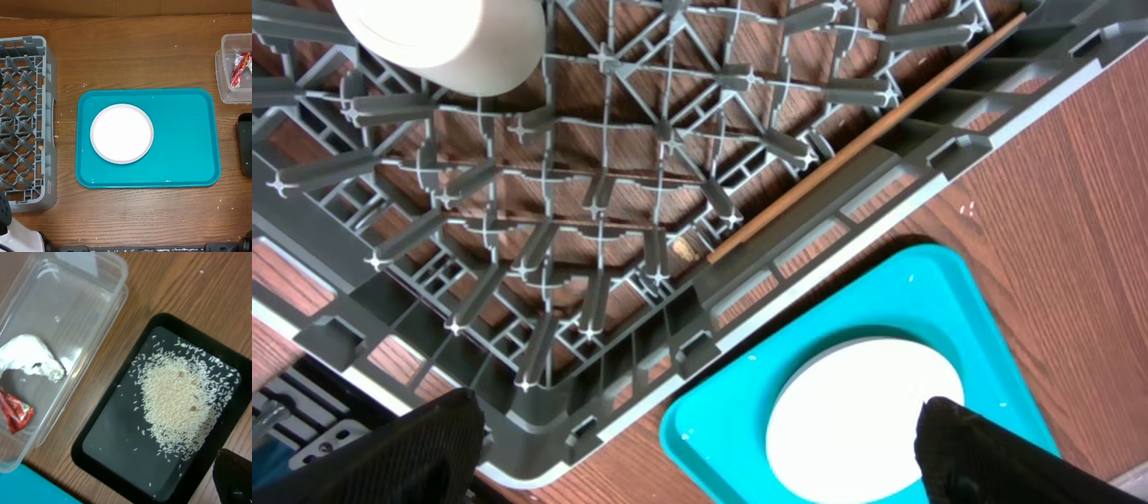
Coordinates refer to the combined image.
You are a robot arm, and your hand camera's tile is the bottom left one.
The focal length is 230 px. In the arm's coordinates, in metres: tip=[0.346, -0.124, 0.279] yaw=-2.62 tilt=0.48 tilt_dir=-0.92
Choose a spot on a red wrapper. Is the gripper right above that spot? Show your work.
Red wrapper: at (6, 395)
Going straight down, the gripper lands at: (116, 406)
Gap right in the image ≈ -0.176 m
Gap up in the image ≈ 0.016 m
Image right, in the arm's axes = (cos(yaw), sin(yaw)) = (cos(-2.62), sin(-2.62)) = (-0.867, -0.498)
Image up, in the arm's axes = (-sin(yaw), cos(yaw)) = (0.498, -0.867)
Move = gap right * image right + gap up * image up = -0.176 * (-0.867, -0.498) + 0.016 * (0.498, -0.867) = (0.161, 0.074) m
New position = tip + move = (0.346, -0.124) + (0.161, 0.074) = (0.507, -0.050) m
Distance to move = sqrt(0.161^2 + 0.074^2) = 0.177 m
Lined up (within 0.02 m)? 0.177 >= 0.02, so no
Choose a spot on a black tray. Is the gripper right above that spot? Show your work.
Black tray: at (106, 442)
Going straight down, the gripper lands at: (116, 406)
Gap right in the image ≈ -0.015 m
Gap up in the image ≈ -0.060 m
Image right, in the arm's axes = (cos(yaw), sin(yaw)) = (cos(-2.62), sin(-2.62)) = (-0.867, -0.498)
Image up, in the arm's axes = (-sin(yaw), cos(yaw)) = (0.498, -0.867)
Move = gap right * image right + gap up * image up = -0.015 * (-0.867, -0.498) + (-0.060) * (0.498, -0.867) = (-0.017, 0.059) m
New position = tip + move = (0.346, -0.124) + (-0.017, 0.059) = (0.329, -0.065) m
Distance to move = sqrt((-0.017)^2 + 0.059^2) = 0.061 m
Lined up (within 0.02 m)? 0.061 >= 0.02, so no
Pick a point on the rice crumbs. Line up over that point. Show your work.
Rice crumbs: at (183, 403)
Going straight down, the gripper lands at: (116, 406)
Gap right in the image ≈ 0.111 m
Gap up in the image ≈ 0.006 m
Image right, in the arm's axes = (cos(yaw), sin(yaw)) = (cos(-2.62), sin(-2.62)) = (-0.867, -0.498)
Image up, in the arm's axes = (-sin(yaw), cos(yaw)) = (0.498, -0.867)
Move = gap right * image right + gap up * image up = 0.111 * (-0.867, -0.498) + 0.006 * (0.498, -0.867) = (-0.093, -0.060) m
New position = tip + move = (0.346, -0.124) + (-0.093, -0.060) = (0.253, -0.184) m
Distance to move = sqrt((-0.093)^2 + (-0.060)^2) = 0.111 m
Lined up to begin with (within 0.02 m)? 0.111 >= 0.02, so no
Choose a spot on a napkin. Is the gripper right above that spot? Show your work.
Napkin: at (29, 357)
Going straight down, the gripper lands at: (116, 406)
Gap right in the image ≈ -0.137 m
Gap up in the image ≈ 0.077 m
Image right, in the arm's axes = (cos(yaw), sin(yaw)) = (cos(-2.62), sin(-2.62)) = (-0.867, -0.498)
Image up, in the arm's axes = (-sin(yaw), cos(yaw)) = (0.498, -0.867)
Move = gap right * image right + gap up * image up = -0.137 * (-0.867, -0.498) + 0.077 * (0.498, -0.867) = (0.157, 0.001) m
New position = tip + move = (0.346, -0.124) + (0.157, 0.001) = (0.503, -0.123) m
Distance to move = sqrt(0.157^2 + 0.001^2) = 0.157 m
Lined up (within 0.02 m)? 0.157 >= 0.02, so no
